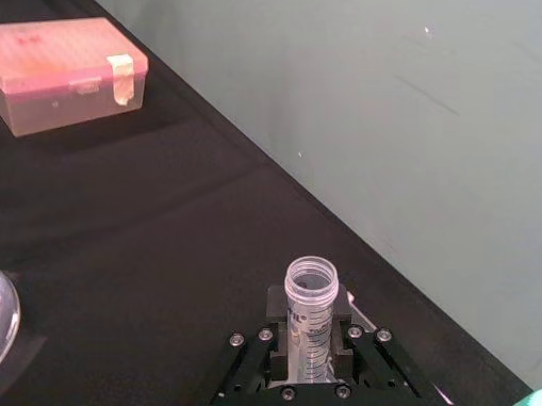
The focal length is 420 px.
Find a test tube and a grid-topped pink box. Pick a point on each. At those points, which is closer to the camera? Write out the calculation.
Test tube: pixel (312, 283), depth: about 14.6 cm
Grid-topped pink box: pixel (51, 75), depth: about 31.8 cm
Depths: 14.6 < 31.8
Answer: test tube
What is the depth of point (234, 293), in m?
0.280
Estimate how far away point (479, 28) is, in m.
0.560
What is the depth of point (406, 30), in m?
0.633
